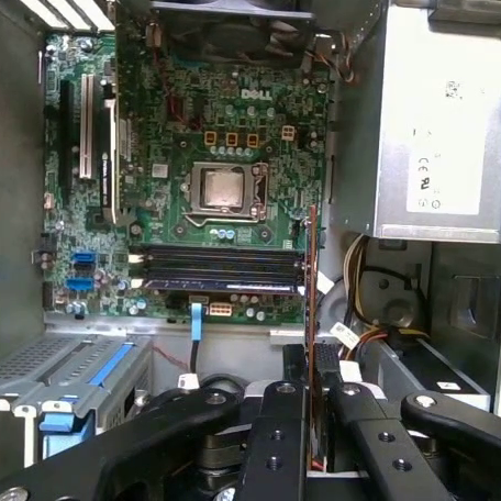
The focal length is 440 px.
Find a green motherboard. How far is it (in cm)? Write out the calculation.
Location: (219, 144)
Edges: (45, 164), (323, 178)
Size in the image = √((323 − 45)² + (178 − 164)²) = 278 px
Physical size ≈ 24.3 cm
Distance = focal length × physical size / size in the image = 440 × 24.3 / 278 = 38.5 cm
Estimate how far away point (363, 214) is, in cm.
27.6
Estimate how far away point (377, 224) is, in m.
0.248
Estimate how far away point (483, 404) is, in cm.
25.8
